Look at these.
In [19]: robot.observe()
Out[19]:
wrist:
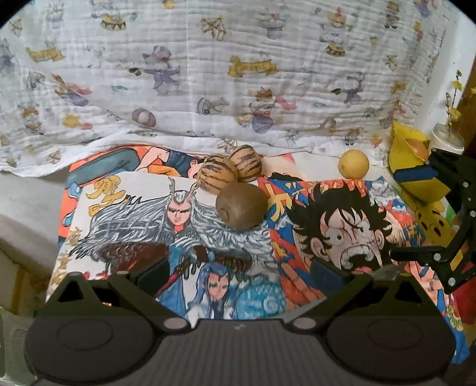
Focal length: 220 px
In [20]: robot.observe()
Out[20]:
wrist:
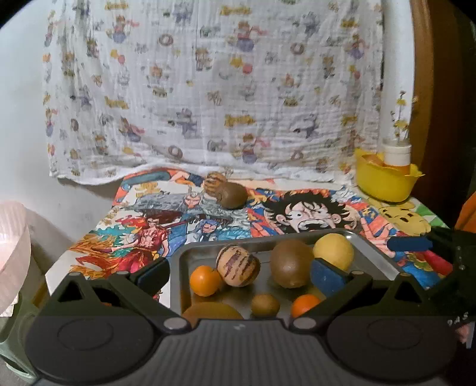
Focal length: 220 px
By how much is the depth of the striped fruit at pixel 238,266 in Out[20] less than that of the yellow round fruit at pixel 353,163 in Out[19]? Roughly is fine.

4 inches

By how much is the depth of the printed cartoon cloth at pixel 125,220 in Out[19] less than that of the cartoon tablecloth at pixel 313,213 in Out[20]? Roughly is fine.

7 inches

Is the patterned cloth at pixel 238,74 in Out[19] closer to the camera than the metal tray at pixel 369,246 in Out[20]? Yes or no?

Yes

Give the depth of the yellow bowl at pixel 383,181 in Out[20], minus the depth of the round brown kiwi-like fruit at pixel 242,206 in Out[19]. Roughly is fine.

8 inches

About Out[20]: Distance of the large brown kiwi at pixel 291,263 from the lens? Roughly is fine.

9 inches

